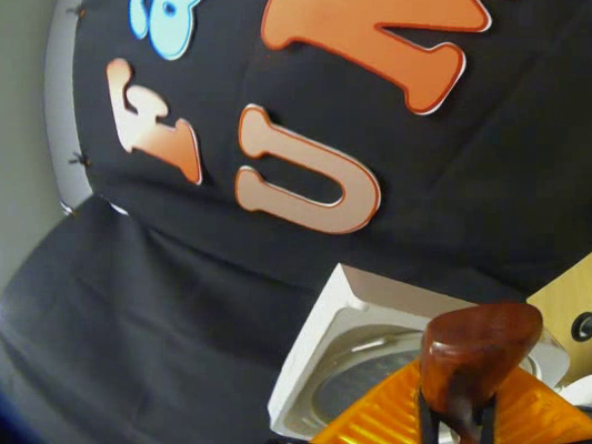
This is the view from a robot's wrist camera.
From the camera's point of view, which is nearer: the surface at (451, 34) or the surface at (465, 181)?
surface at (451, 34)

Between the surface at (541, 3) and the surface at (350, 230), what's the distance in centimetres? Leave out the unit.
53.8

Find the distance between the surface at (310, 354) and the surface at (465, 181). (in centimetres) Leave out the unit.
40.9

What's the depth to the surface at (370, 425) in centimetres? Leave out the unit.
9.0

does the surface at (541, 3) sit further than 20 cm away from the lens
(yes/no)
yes

